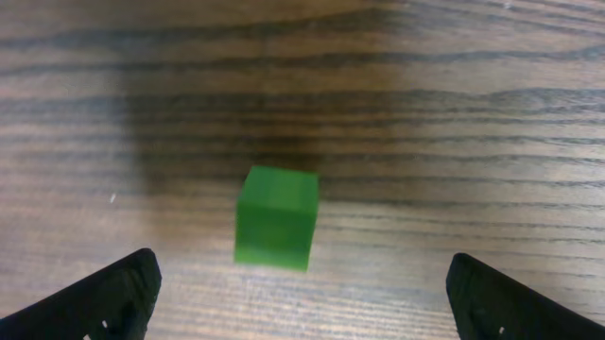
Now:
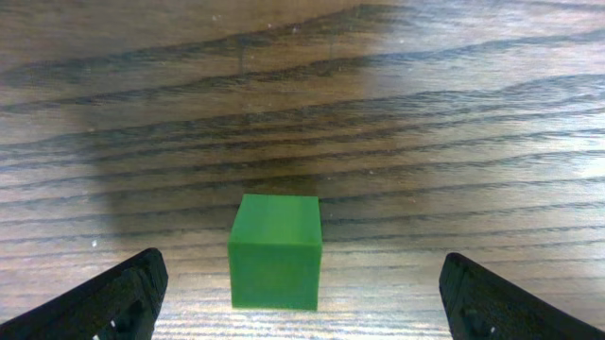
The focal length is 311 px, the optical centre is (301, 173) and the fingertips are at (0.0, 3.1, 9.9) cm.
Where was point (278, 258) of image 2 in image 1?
[279, 222]
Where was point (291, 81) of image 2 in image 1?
[304, 69]
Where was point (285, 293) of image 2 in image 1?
[280, 255]
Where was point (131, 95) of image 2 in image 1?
[163, 67]
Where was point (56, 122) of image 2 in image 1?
[93, 84]
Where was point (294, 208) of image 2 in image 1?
[295, 183]
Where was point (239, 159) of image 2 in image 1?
[251, 133]
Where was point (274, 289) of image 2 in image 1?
[271, 251]
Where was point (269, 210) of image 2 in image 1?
[273, 183]
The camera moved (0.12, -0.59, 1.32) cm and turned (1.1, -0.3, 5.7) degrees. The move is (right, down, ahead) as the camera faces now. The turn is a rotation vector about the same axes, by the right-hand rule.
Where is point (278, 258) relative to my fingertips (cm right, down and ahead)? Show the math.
Same point in image 1: (279, 222)
Lens distortion: small
Without the rotation = (279, 222) rotated by (-1.1, 0.3, -5.7) degrees = (286, 230)
Disparity in y = 230 - 258 = -28 px
Pixels from centre = 230 - 173 = 57 px
Depth = (focal length * move down - pixels from centre * move ahead) / disparity = (311 * (-0.59) - 57 * 1.32) / (-28) = (-183.49 - 75.24) / (-28) = -258.73 / (-28) = 9.2 cm
Right of the camera = (x - centre x) * depth / focal length = (278 - 301) * 9.2 / 311 = -0.7 cm
Down from the camera = (y - centre y) * depth / focal length = (258 - 173) * 9.2 / 311 = 2.5 cm
From the fingertips = (right, down, depth) - fingertips = (-0.7, 2.5, 9.2) - (0.0, 3.1, 9.9) = (-0.7, -0.6, -0.7) cm
Between the fingers? yes
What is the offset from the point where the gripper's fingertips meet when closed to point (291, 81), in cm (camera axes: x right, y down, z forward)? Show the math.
Same point in image 1: (304, 69)
Lens distortion: small
Without the rotation = (304, 69) rotated by (-1.1, 0.3, -5.7) degrees = (296, 76)
Disparity in x = 296 - 291 = 5 px, too small to triangulate
Estimated depth: about 9.1 cm
Right of the camera = (x - centre x) * depth / focal length = (291 - 301) * 9.1 / 311 = -0.3 cm
Down from the camera = (y - centre y) * depth / focal length = (81 - 173) * 9.1 / 311 = -2.7 cm
From the fingertips = (right, down, depth) - fingertips = (-0.3, -2.7, 9.1) - (0.0, 3.1, 9.9) = (-0.3, -5.8, -0.8) cm
Between the fingers? no
